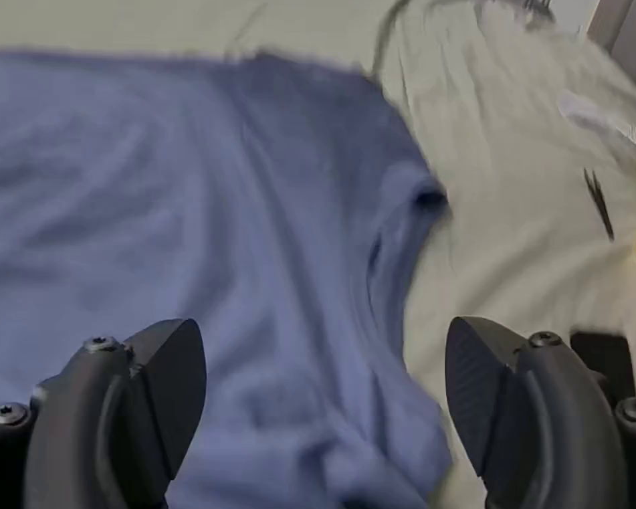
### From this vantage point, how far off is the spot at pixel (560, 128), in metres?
0.466m

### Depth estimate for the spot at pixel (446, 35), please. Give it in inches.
23.4in

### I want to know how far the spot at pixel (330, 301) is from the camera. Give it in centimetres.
28.6cm

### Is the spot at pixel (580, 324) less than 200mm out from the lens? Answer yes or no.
No

